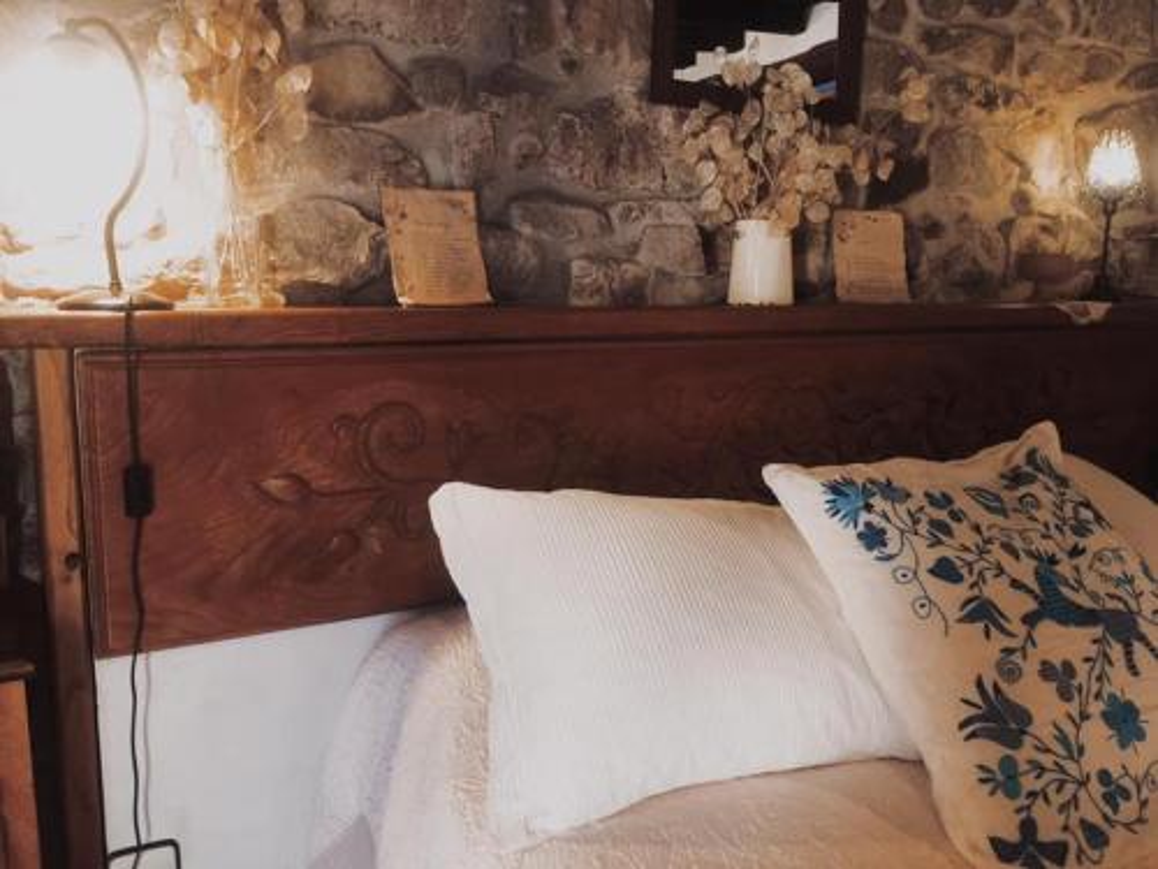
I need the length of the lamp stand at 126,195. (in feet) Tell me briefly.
1.2 feet.

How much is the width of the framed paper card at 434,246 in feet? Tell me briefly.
Just about 0.5 feet.

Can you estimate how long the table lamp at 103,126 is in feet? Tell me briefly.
It's about 1.2 feet long.

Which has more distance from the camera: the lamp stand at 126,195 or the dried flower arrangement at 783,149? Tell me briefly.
The farther one is the dried flower arrangement.

